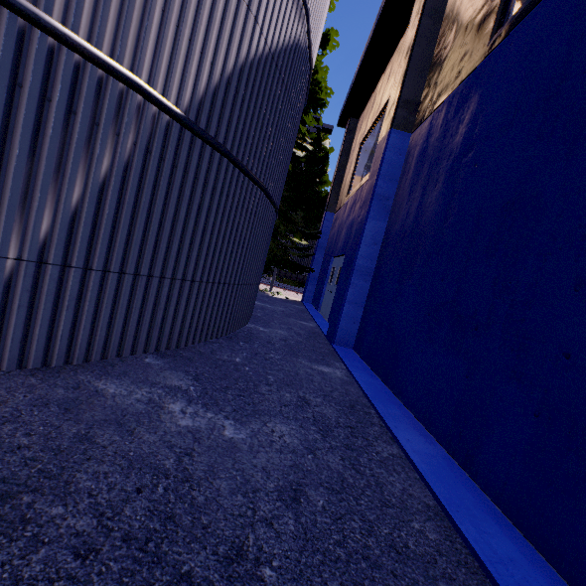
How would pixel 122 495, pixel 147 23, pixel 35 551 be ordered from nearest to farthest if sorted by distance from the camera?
1. pixel 35 551
2. pixel 122 495
3. pixel 147 23

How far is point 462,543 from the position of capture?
208 cm

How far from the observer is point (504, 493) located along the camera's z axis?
2484mm

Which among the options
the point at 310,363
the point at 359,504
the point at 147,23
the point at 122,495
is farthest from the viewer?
the point at 310,363

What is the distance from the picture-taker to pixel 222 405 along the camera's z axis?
3.09m

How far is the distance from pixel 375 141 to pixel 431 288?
29.7 ft

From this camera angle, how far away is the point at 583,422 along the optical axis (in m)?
2.05

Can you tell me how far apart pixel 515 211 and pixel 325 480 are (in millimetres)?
3043

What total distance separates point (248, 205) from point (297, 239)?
12720 millimetres

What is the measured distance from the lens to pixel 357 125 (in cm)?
1687

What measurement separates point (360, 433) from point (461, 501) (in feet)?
3.36

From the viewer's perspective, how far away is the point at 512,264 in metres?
3.04

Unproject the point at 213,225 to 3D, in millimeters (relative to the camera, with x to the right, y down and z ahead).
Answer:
(-1140, -949, 4489)

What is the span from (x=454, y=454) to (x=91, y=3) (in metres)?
5.14

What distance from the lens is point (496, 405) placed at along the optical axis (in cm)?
279

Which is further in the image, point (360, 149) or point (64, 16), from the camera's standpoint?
point (360, 149)

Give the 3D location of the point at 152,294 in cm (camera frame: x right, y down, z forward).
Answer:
(-171, 2, 380)

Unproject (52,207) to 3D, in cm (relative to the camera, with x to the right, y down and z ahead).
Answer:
(-207, -74, 268)

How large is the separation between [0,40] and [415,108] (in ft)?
23.8

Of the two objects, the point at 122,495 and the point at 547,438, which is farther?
the point at 547,438

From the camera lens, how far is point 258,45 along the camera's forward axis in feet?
14.5

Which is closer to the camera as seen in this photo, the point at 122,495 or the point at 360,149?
the point at 122,495

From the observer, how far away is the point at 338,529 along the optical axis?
6.26 feet
